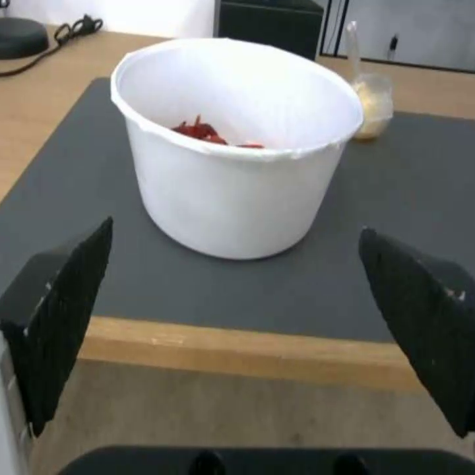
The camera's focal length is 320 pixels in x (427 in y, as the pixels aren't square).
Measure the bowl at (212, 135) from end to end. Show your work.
True size ≈ 19.5 cm
Edge pixels: (110, 86), (326, 191)
Size in pixels = sqrt((326 - 110)^2 + (191 - 86)^2) = 240 px
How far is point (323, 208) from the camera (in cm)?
35.1
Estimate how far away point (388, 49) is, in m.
3.23
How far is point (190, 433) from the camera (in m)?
0.99
